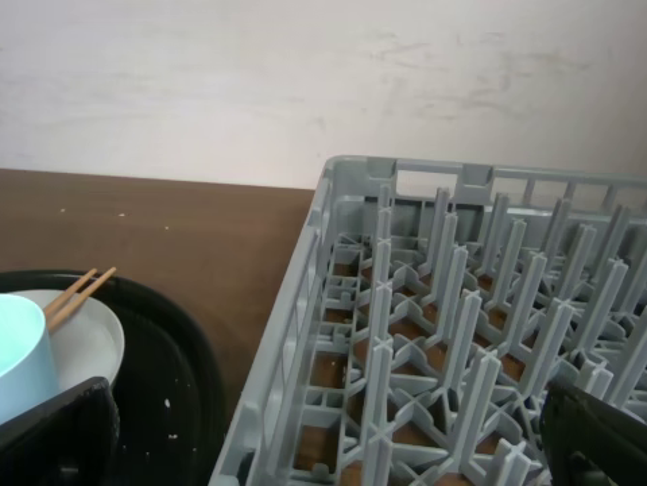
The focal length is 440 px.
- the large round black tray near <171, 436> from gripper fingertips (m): 0.221
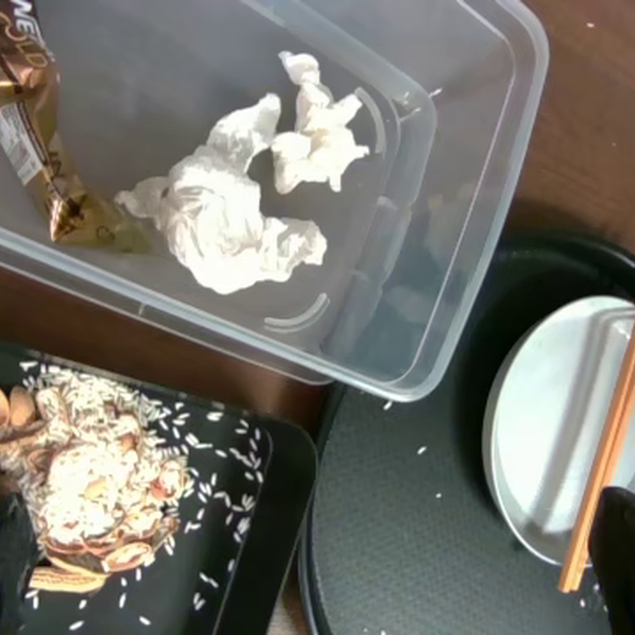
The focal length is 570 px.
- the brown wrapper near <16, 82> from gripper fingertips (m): 0.227
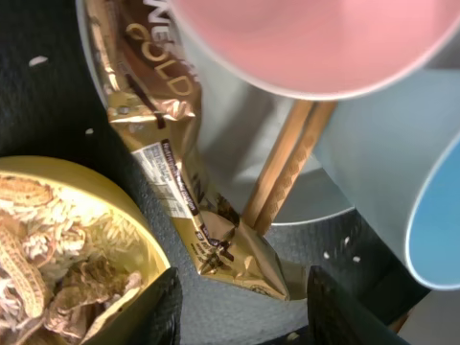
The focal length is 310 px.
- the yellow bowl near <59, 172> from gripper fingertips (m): 0.087
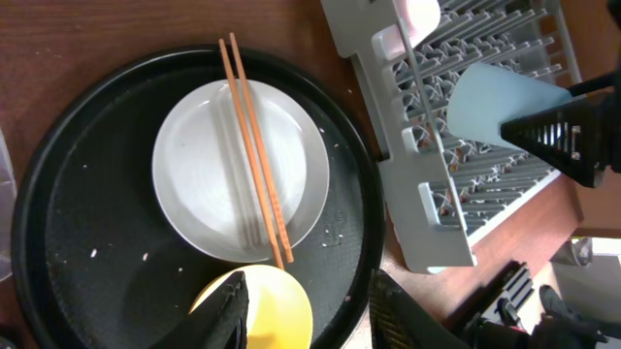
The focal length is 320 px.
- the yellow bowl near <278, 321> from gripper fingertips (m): 0.264
